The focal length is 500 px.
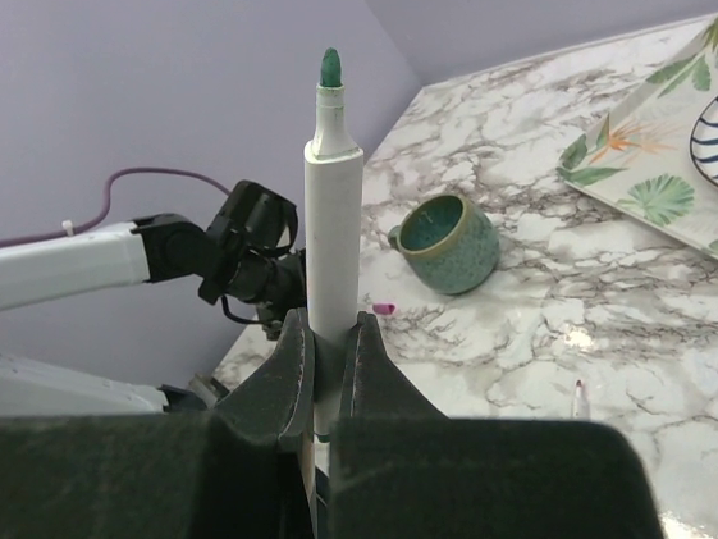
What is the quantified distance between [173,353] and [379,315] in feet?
1.316

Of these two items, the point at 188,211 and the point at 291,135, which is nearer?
the point at 188,211

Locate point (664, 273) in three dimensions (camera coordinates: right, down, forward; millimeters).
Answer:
(273, 3, 444)

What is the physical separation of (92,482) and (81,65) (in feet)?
2.754

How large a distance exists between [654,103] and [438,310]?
34.9 centimetres

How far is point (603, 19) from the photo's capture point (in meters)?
0.717

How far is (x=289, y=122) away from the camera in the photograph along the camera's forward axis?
90.8cm

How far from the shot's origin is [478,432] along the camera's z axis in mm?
34

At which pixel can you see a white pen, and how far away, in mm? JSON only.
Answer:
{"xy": [332, 206], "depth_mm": 105}

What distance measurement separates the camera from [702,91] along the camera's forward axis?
1.770 feet

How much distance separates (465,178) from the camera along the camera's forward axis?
2.398ft

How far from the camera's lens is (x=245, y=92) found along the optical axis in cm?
85.4

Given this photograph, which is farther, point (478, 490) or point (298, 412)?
point (298, 412)

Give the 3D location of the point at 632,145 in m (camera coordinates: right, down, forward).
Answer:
(0.307, -0.139, 0.555)

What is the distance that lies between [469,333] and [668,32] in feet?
1.595

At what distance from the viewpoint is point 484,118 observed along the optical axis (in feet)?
2.636

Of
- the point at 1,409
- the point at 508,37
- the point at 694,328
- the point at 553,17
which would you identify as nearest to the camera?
the point at 694,328

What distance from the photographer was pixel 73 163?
0.725 m
